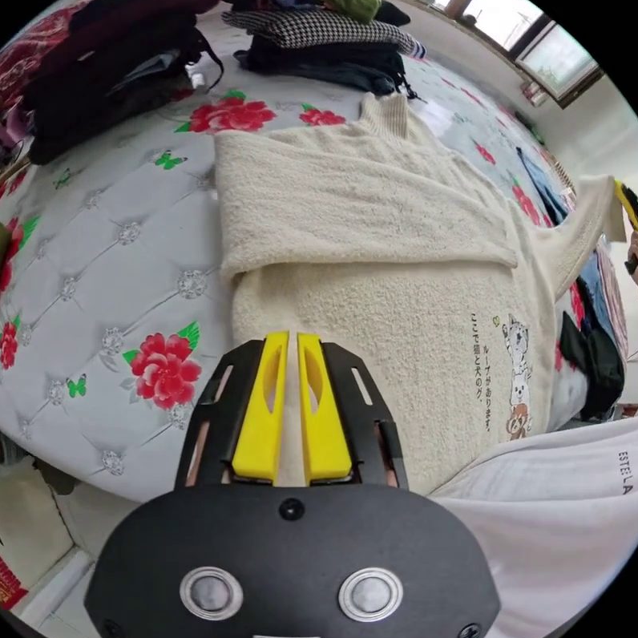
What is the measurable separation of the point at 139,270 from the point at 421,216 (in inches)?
20.36

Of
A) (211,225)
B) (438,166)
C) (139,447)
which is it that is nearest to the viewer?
(139,447)

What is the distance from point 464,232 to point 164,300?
1.947 ft

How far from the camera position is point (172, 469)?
24.3cm

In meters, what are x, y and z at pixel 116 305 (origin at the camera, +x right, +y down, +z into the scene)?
(-0.328, -0.028, 0.275)

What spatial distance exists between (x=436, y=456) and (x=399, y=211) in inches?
17.41

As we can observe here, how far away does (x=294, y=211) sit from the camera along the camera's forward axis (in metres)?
0.314

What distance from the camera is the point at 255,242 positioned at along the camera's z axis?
10.82 inches

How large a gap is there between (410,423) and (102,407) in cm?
50.3

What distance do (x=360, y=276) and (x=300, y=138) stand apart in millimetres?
323

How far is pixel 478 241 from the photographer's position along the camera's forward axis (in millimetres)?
433

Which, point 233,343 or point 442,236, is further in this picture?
point 442,236

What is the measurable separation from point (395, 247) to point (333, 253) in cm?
12.4

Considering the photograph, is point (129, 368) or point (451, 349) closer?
point (129, 368)

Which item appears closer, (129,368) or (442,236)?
(129,368)

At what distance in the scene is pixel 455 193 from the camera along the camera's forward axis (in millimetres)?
442

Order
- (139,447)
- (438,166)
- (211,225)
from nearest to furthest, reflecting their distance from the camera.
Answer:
1. (139,447)
2. (211,225)
3. (438,166)

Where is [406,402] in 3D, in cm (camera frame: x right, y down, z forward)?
(14.1, 13.0, 33.0)

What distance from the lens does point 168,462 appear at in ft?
0.801

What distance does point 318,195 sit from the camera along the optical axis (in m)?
0.344

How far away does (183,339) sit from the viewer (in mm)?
294

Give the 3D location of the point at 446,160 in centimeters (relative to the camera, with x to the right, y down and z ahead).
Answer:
(35.7, -43.2, 47.9)

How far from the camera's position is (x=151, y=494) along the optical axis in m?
0.226
